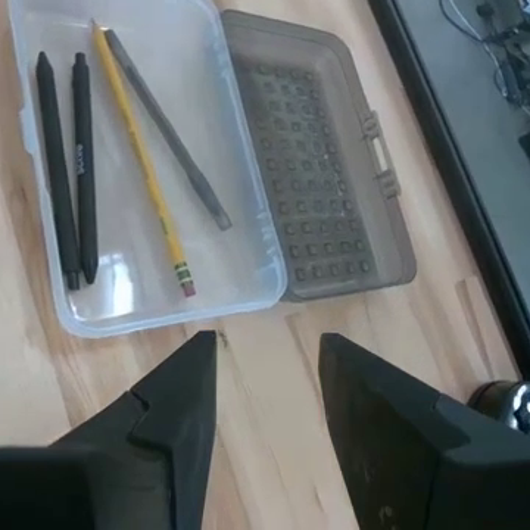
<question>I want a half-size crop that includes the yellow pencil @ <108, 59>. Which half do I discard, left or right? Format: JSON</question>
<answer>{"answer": "right"}</answer>
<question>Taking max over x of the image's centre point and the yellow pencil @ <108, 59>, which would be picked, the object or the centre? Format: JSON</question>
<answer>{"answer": "the centre"}</answer>
